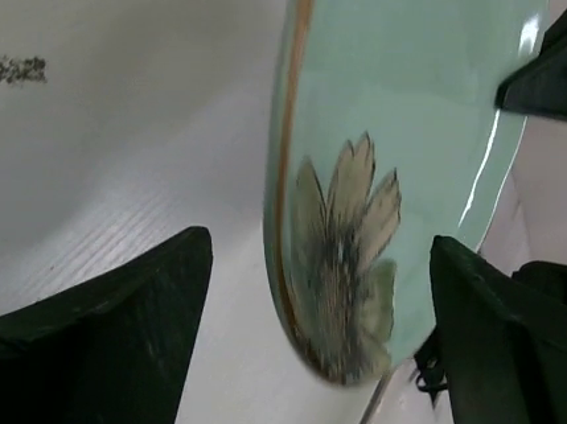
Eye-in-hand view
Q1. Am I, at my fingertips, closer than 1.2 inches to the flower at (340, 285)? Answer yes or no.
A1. Yes.

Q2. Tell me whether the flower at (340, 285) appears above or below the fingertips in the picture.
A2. Below.

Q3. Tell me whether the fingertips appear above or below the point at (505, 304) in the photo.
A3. Above.

